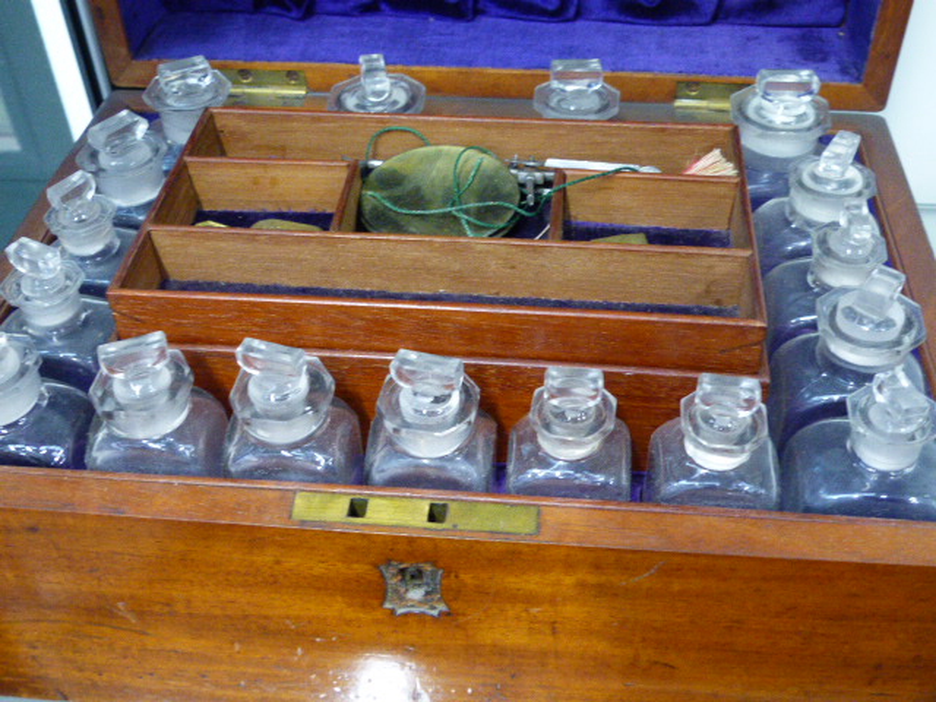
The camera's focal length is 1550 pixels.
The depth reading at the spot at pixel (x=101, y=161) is 581 mm.
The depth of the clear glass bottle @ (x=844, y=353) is 503 mm.
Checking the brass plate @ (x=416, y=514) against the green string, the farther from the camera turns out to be the green string.
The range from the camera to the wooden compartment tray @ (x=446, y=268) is 537 mm.
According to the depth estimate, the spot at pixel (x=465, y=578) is 483 mm from the camera.
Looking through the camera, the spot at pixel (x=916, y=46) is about 676 mm away.
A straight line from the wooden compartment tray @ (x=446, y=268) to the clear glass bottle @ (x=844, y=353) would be 138 mm long.
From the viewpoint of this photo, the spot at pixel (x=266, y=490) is 476 mm away.
